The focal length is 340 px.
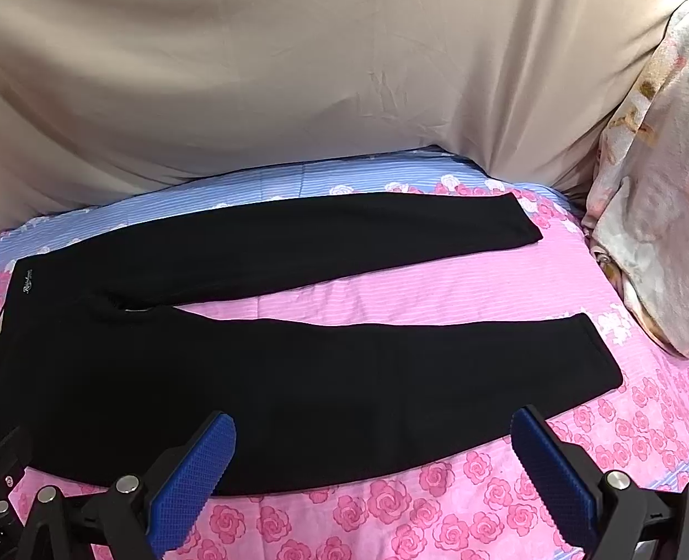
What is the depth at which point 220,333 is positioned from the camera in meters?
0.28

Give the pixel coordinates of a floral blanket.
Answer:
[687,185]

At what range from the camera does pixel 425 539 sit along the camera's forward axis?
0.631 feet

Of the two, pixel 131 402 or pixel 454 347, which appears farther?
pixel 454 347

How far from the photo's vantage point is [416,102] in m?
0.41

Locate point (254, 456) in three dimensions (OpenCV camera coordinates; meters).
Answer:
(-0.069, 0.127, 0.217)

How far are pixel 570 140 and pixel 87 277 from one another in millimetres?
688

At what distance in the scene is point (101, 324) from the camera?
0.28m

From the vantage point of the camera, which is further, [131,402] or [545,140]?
[545,140]

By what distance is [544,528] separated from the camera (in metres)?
0.18

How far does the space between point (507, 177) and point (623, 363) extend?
33.2 centimetres

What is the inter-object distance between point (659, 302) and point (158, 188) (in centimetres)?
78.9

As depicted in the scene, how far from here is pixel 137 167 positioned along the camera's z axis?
0.42 metres

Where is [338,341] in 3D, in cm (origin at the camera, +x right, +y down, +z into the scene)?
(-0.5, 5.3, 28.9)

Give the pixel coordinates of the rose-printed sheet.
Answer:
(372, 554)

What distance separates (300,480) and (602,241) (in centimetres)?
51.2

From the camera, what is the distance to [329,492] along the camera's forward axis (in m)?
0.22

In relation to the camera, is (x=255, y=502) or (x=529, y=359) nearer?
(x=255, y=502)

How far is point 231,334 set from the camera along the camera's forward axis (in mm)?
285
